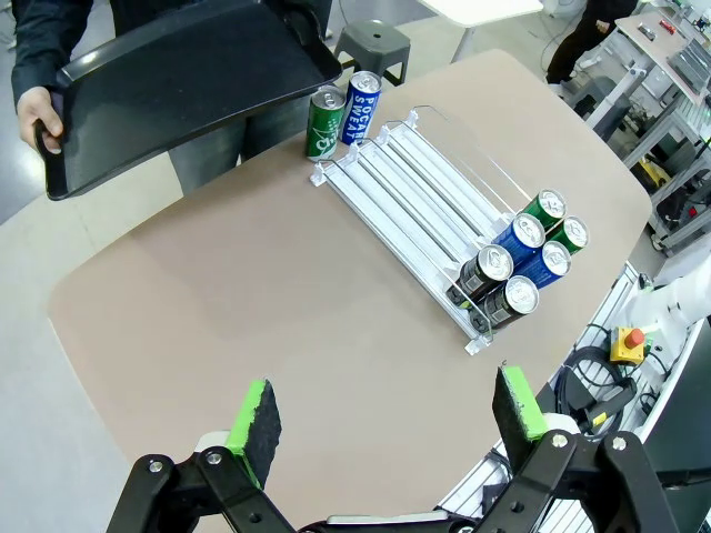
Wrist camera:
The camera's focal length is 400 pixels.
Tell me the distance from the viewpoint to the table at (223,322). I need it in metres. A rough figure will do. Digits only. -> 0.53
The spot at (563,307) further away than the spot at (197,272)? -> Yes
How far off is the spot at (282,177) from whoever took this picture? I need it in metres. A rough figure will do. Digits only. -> 0.64
